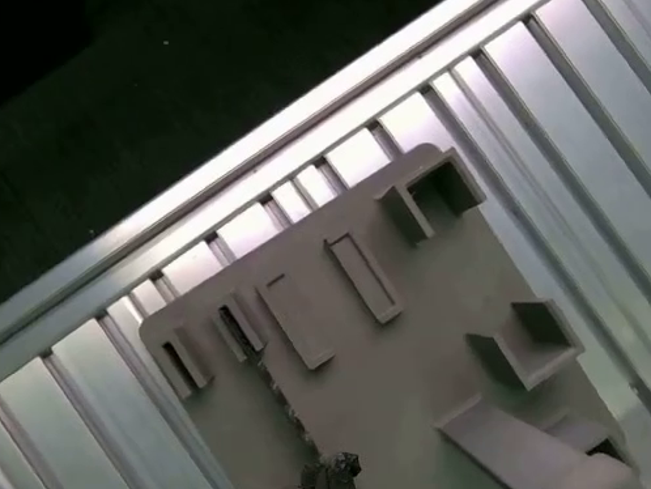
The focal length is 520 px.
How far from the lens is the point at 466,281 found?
1.007ft

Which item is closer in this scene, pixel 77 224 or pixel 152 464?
pixel 152 464

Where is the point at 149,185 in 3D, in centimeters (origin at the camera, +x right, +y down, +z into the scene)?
(-37.6, -12.7, 109.2)

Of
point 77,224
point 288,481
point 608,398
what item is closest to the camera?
point 288,481

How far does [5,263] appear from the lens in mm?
1053

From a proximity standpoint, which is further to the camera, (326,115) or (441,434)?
(326,115)

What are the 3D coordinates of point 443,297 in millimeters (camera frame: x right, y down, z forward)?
(68, 31, 305)

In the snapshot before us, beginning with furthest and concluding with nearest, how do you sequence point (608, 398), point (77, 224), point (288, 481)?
point (77, 224)
point (608, 398)
point (288, 481)

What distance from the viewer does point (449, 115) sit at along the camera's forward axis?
325 millimetres

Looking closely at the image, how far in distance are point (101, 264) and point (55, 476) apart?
12.6 cm

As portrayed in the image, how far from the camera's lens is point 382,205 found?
307 mm

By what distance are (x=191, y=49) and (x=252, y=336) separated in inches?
39.90

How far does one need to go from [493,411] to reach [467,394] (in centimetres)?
2.8

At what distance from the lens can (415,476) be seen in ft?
0.968

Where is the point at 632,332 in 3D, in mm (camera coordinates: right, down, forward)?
(185, 54, 320)

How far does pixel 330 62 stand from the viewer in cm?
115.6

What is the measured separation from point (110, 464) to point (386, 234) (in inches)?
8.23

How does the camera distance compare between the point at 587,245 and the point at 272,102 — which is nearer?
the point at 587,245

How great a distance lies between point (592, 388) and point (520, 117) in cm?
16.8

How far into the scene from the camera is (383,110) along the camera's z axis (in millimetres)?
321

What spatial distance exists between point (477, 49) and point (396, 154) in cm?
8.4

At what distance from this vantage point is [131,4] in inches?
44.56

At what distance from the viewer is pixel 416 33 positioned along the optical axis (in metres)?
0.327
